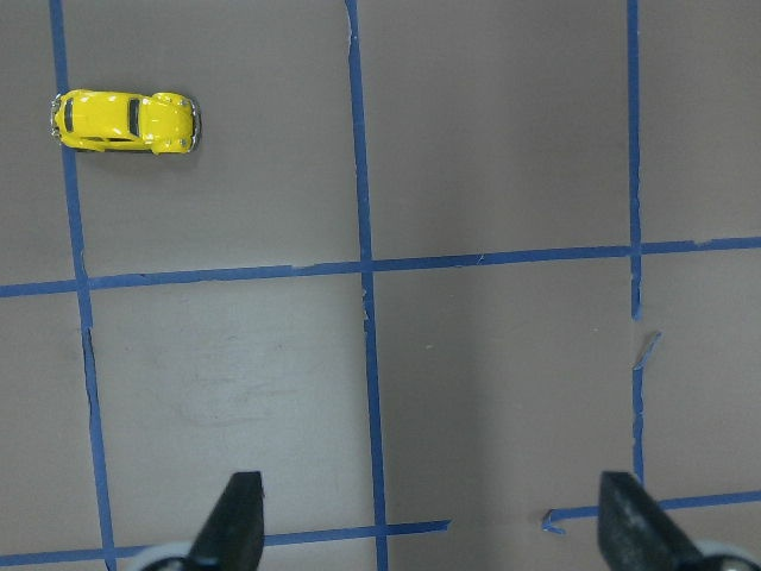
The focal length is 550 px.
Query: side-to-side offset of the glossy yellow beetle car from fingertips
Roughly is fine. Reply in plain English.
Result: Around 19 cm to the left.
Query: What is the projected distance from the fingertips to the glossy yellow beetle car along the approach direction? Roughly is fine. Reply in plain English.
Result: Roughly 29 cm.
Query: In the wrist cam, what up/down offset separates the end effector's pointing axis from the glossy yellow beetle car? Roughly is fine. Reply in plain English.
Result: About 15 cm up.
